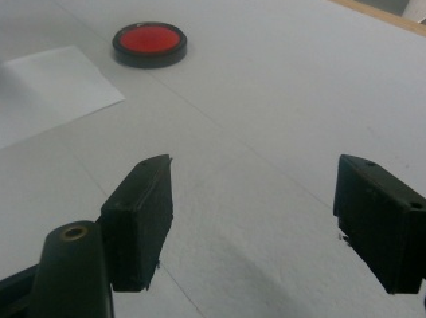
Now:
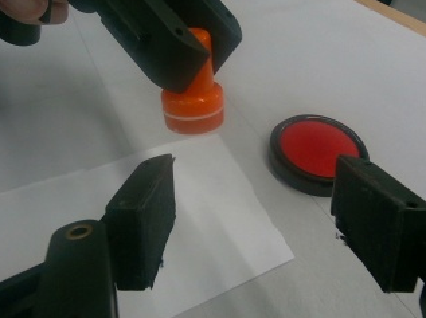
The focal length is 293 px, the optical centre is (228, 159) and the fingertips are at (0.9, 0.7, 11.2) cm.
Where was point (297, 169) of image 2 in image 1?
[137, 53]
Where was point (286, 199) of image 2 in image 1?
[127, 74]
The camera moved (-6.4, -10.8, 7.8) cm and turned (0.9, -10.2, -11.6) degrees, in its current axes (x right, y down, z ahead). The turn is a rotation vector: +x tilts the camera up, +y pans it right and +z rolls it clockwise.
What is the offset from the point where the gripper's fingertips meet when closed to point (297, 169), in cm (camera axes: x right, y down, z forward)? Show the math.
Same point in image 1: (137, 53)
Lens distortion: small
With the camera's turn undone = (137, 53) rotated by (-0.9, 10.2, 11.6) degrees = (213, 51)
Shift in y = 51 - 169 = -118 px
Pixels from centre = 51 - 159 = -108 px
Depth = (focal length * move down - pixels from centre * move ahead) / shift = (293 * (-10.8) - (-108) * 7.8) / (-118) = (-3164.4 - (-842.4)) / (-118) = -2322 / (-118) = 19.7 cm
Right of the camera = (x - centre x) * depth / focal length = (297 - 228) * 19.7 / 293 = 4.6 cm
Down from the camera = (y - centre y) * depth / focal length = (169 - 159) * 19.7 / 293 = 0.7 cm
From the fingertips = (right, down, depth) - fingertips = (4.6, 0.7, 19.7) - (0.9, 0.7, 11.2) = (3.7, 0.0, 8.5) cm
Between the fingers? no
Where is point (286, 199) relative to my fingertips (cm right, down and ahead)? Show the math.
Same point in image 1: (127, 74)
Lens distortion: small
With the camera's turn undone = (127, 74) rotated by (-0.9, 10.2, 11.6) degrees = (200, 69)
Shift in y = 69 - 199 = -130 px
Pixels from centre = 69 - 159 = -90 px
Depth = (focal length * move down - pixels from centre * move ahead) / shift = (293 * (-10.8) - (-90) * 7.8) / (-130) = (-3164.4 - (-702)) / (-130) = -2462.4 / (-130) = 18.9 cm
Right of the camera = (x - centre x) * depth / focal length = (286 - 228) * 18.9 / 293 = 3.7 cm
Down from the camera = (y - centre y) * depth / focal length = (199 - 159) * 18.9 / 293 = 2.6 cm
From the fingertips = (right, down, depth) - fingertips = (3.7, 2.6, 18.9) - (0.9, 0.7, 11.2) = (2.8, 1.9, 7.7) cm
Between the fingers? no
